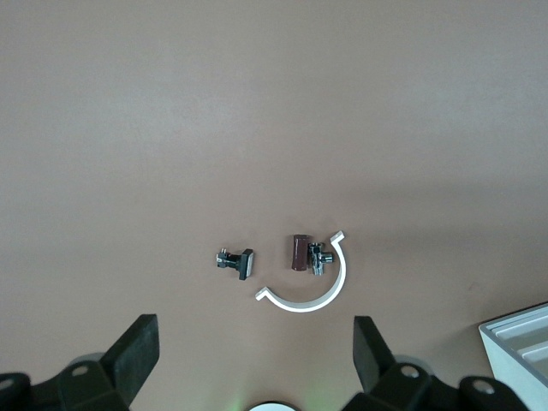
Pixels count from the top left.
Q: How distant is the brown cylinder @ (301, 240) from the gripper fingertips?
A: 43 centimetres
